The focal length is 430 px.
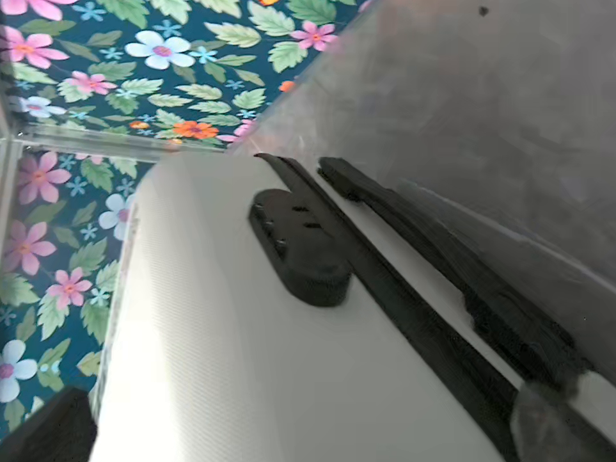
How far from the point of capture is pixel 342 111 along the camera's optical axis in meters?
0.475

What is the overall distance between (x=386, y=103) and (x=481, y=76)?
4.42 inches

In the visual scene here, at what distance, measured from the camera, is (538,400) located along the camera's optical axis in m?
0.090

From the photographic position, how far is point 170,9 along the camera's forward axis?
477 millimetres

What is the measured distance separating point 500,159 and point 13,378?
855mm

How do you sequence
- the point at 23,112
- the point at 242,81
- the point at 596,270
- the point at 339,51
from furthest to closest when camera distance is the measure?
the point at 23,112 > the point at 242,81 > the point at 339,51 > the point at 596,270

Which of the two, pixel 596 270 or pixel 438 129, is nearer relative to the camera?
pixel 596 270

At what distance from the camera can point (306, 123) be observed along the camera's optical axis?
1.806 feet

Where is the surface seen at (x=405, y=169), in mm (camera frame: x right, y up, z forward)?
(87, 53, 380)

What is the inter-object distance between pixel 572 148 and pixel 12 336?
2.919 ft

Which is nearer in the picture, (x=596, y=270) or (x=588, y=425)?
(x=588, y=425)

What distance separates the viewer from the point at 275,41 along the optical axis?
0.541 meters

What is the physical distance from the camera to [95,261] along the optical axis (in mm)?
859

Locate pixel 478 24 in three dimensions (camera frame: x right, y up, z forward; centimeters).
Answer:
(12.8, 14.6, 30.7)

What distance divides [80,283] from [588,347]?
2.750 ft

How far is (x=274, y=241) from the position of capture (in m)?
0.198

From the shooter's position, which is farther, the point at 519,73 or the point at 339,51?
the point at 339,51

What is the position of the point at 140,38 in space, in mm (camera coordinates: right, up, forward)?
(-220, 238, 532)

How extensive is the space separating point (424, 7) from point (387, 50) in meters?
0.055

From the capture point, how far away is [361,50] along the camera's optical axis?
444 mm

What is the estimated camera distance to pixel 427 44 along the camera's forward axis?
355mm

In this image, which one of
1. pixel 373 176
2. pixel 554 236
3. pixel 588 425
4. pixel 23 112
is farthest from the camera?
pixel 23 112

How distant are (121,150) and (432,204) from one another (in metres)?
0.734
